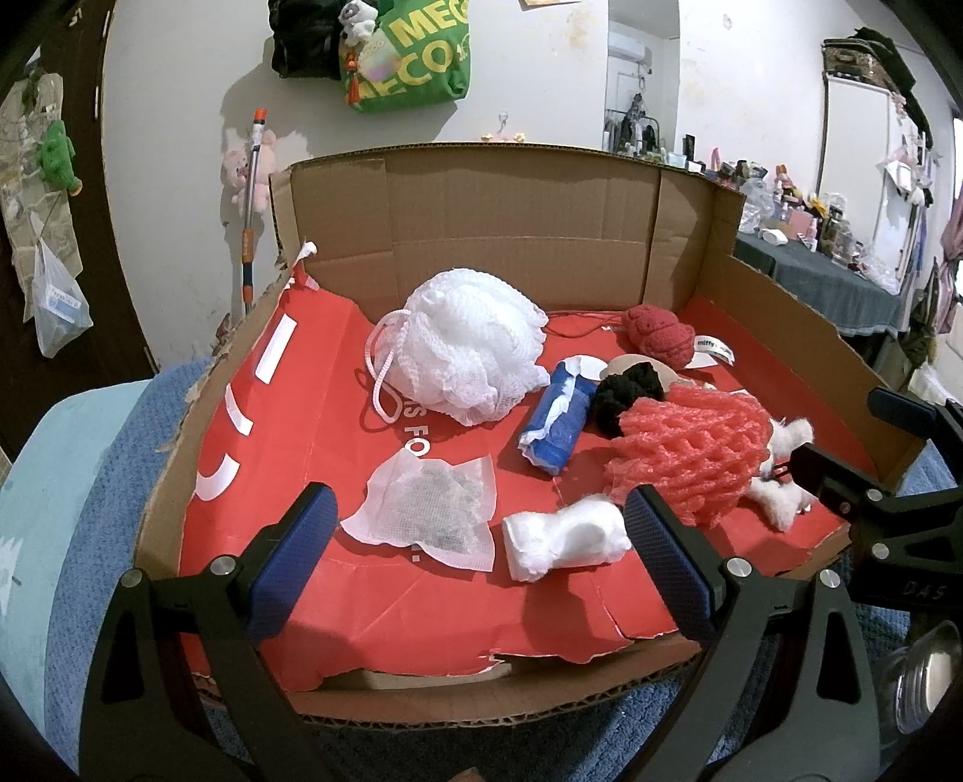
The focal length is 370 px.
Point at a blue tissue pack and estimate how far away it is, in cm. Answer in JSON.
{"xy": [558, 421], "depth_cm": 17.4}
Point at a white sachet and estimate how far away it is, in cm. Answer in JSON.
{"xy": [428, 512], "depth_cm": 14.2}
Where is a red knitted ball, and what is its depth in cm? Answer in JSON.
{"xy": [659, 333], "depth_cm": 23.9}
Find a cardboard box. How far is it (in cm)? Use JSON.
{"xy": [524, 204], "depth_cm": 24.5}
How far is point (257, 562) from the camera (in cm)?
6.6
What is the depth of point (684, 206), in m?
0.255
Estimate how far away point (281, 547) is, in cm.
7.4
